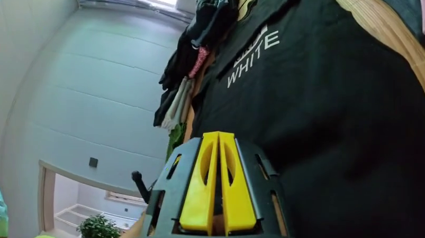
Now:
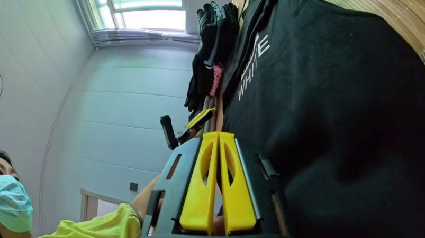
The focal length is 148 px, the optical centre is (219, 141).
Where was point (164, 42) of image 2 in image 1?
[150, 13]
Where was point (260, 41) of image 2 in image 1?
[268, 35]
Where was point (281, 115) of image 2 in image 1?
[289, 111]
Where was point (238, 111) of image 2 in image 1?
[226, 98]
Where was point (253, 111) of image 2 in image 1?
[248, 101]
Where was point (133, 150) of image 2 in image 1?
[97, 123]
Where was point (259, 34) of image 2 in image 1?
[267, 27]
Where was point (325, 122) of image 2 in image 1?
[341, 128]
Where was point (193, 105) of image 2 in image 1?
[168, 84]
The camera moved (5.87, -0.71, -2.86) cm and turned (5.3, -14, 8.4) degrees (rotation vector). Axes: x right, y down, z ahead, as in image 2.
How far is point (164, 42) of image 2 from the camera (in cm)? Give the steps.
In image 1: (150, 13)
Lens distortion: too large to triangulate
Estimated depth ≈ 295.6 cm
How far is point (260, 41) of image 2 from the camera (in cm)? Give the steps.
In image 1: (268, 35)
Lens distortion: too large to triangulate
Estimated depth ≈ 34.8 cm
